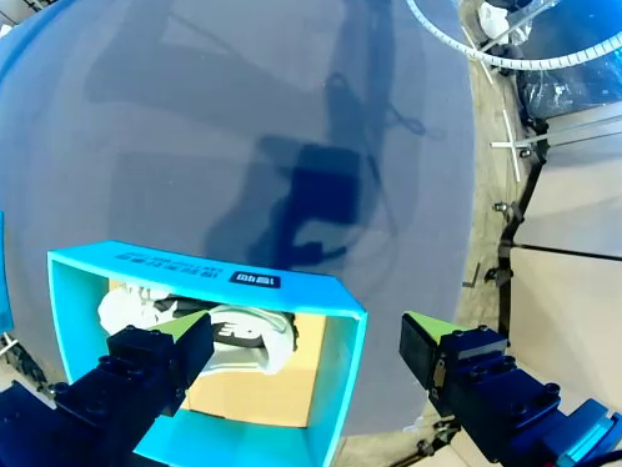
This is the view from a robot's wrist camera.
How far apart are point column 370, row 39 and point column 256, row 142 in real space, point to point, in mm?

approx 275 mm

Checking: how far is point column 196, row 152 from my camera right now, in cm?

About 34.3 cm.

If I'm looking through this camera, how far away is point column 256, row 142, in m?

About 0.352 m.

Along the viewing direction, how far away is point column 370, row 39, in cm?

Roughly 35.8 cm from the viewpoint.

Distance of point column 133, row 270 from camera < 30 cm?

Yes.

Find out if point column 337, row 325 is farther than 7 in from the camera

Yes.

